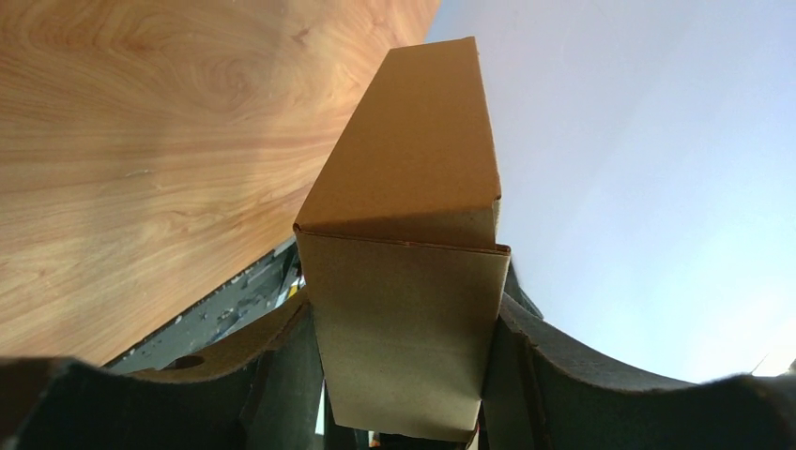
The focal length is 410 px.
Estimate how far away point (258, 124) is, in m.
0.266
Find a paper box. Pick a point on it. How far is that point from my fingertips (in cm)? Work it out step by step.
Where the fingertips would meet: at (401, 276), depth ≈ 14.9 cm
Paper box: at (405, 262), depth ≈ 9.4 cm
Ahead = object depth - fingertip depth = 9.4 - 14.9 = -5.5 cm
Right of the fingertips ≈ 0.1 cm
Down from the fingertips ≈ -1.0 cm
Total distance = sqrt(ahead^2 + right^2 + down^2) = sqrt((-5.5)^2 + 0.1^2 + (-1.0)^2) = 5.6 cm
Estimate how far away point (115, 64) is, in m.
0.140
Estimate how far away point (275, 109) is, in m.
0.278
